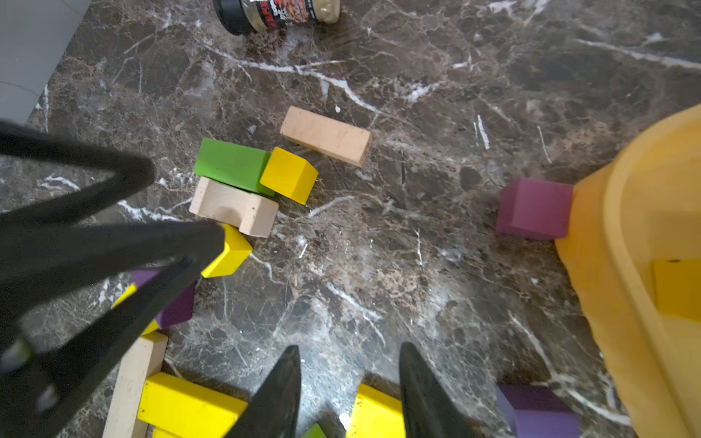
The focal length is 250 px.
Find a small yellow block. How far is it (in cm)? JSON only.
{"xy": [288, 177], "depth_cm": 18.5}
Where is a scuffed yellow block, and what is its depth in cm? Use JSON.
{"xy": [376, 417], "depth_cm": 16.5}
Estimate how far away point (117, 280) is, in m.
0.24
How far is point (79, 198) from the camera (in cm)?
11.6
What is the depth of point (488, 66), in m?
0.19
